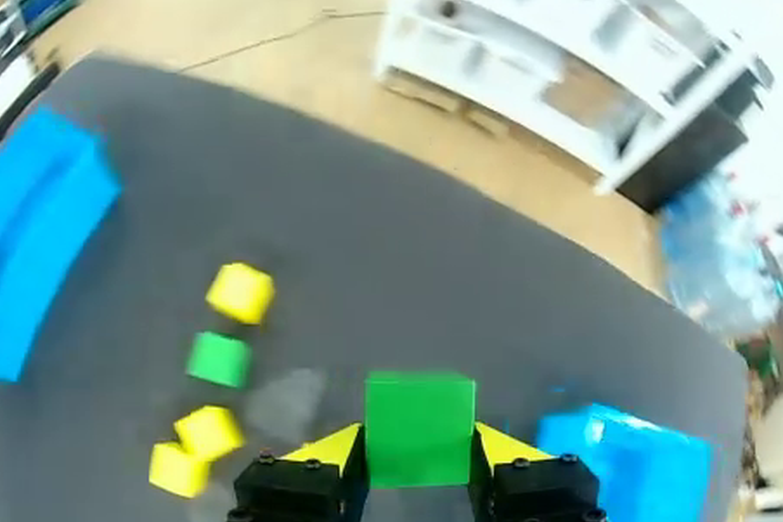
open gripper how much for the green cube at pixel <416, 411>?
3.6 cm
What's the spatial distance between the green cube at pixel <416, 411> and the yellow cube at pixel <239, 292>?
17.8 cm
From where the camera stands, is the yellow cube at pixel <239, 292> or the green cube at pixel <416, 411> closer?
the green cube
